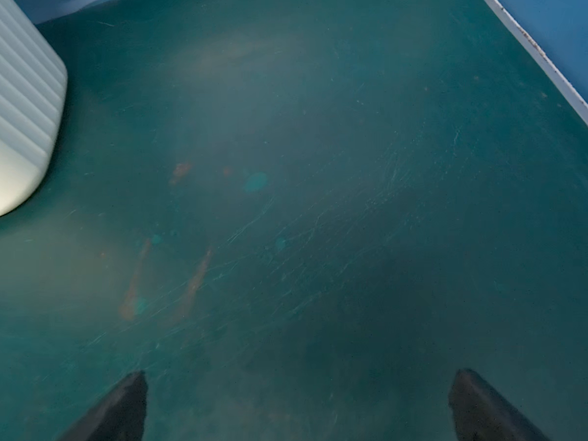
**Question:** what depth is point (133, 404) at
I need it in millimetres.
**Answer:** ~95 millimetres

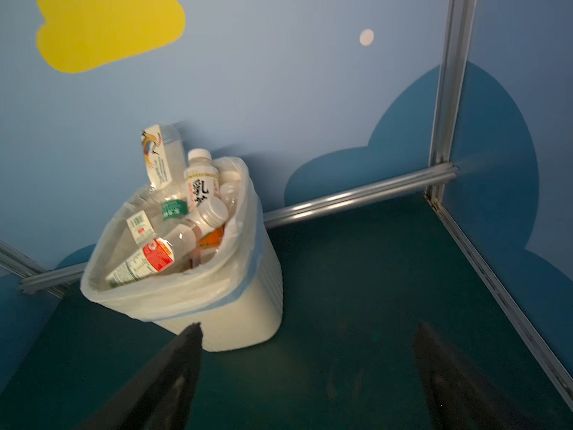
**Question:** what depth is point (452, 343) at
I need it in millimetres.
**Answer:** ~425 millimetres

